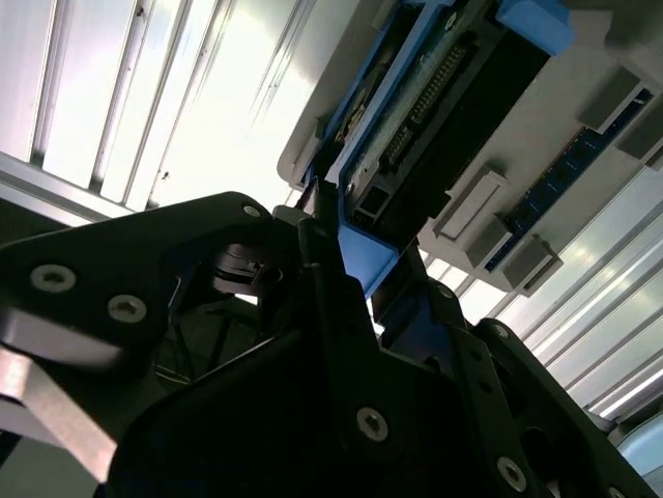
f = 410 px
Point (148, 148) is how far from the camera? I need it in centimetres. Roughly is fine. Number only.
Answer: 27
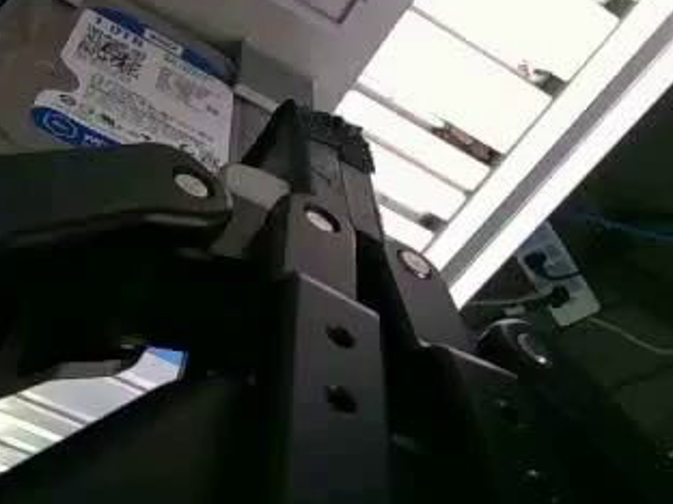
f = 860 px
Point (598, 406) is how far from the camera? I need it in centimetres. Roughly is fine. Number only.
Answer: 12
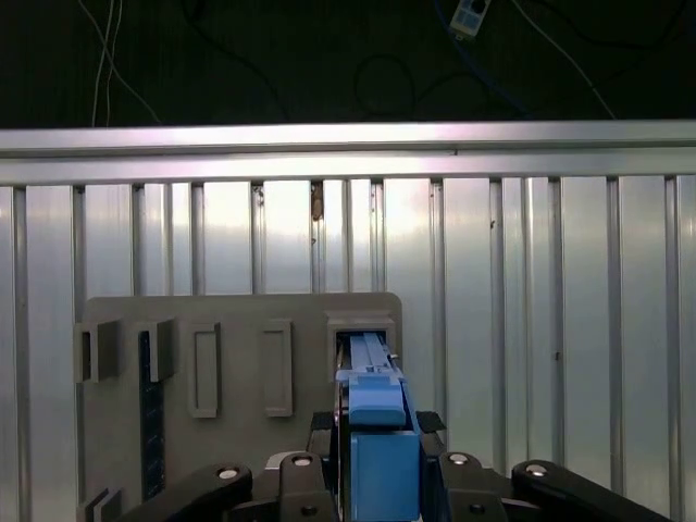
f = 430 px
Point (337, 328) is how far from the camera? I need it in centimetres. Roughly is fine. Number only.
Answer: 24
